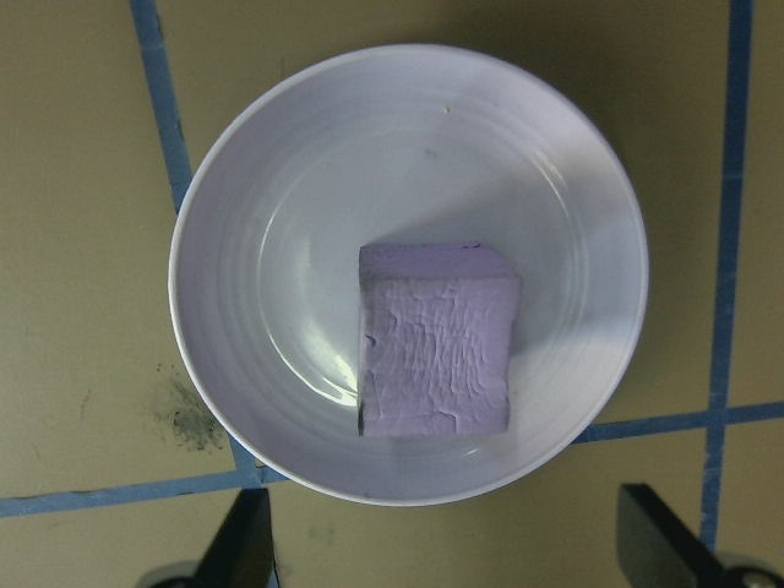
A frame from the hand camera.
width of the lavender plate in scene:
195 millimeters
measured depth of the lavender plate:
252 millimeters
